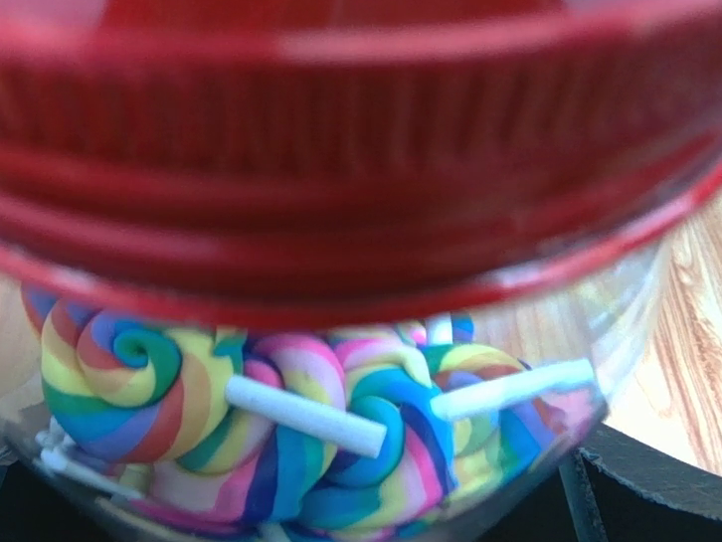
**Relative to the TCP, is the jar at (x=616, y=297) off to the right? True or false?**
True

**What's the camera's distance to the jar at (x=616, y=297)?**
Roughly 16.3 cm

